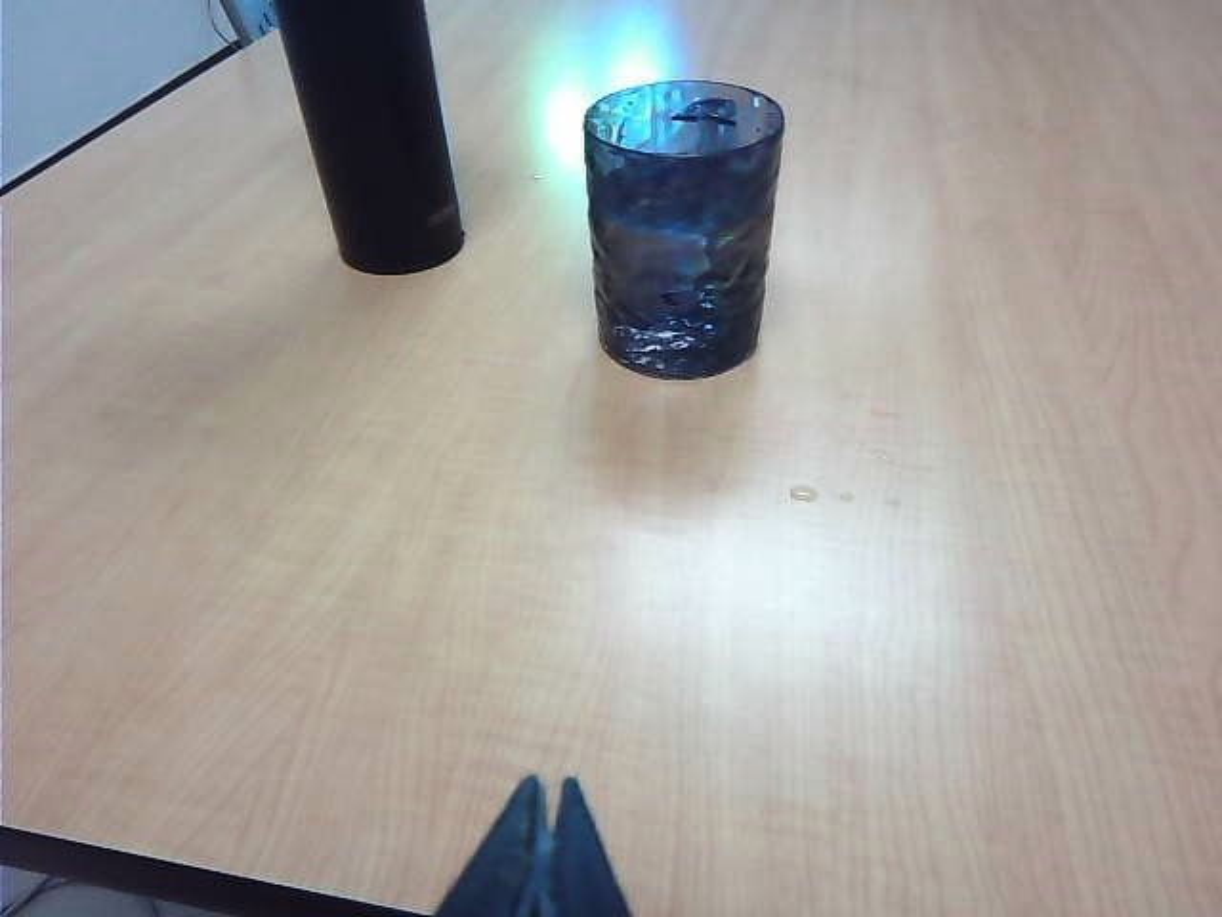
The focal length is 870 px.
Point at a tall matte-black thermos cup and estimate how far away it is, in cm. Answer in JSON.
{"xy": [358, 56], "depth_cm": 37.5}
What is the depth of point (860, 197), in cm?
48.8
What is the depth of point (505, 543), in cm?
29.9
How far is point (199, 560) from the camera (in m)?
0.30
